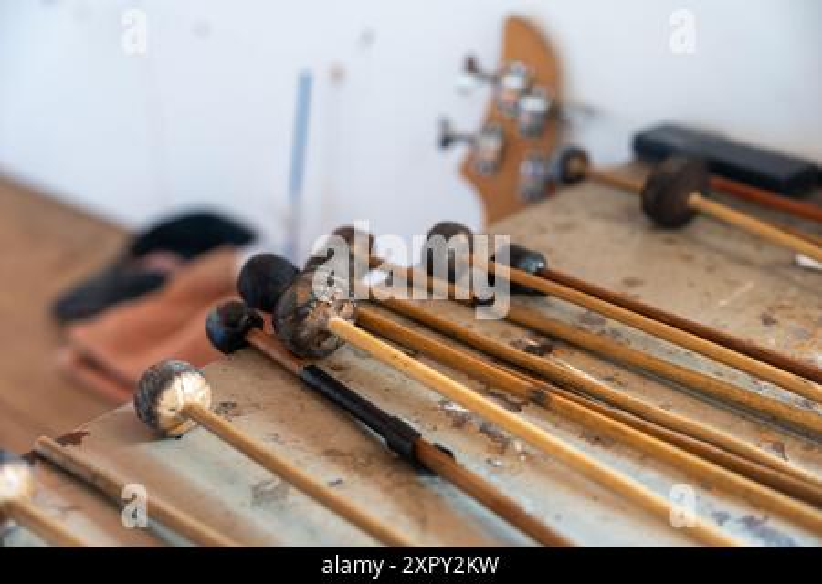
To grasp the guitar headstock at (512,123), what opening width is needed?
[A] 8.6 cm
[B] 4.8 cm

A

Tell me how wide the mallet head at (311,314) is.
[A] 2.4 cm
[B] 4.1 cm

B

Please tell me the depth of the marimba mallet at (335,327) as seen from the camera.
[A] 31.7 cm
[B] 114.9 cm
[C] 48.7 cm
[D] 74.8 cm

D

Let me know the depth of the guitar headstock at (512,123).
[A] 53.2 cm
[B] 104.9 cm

B

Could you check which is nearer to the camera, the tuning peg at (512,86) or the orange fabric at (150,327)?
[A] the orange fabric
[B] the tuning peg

B

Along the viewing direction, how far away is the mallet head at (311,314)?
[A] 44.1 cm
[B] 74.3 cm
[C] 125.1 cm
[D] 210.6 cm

B

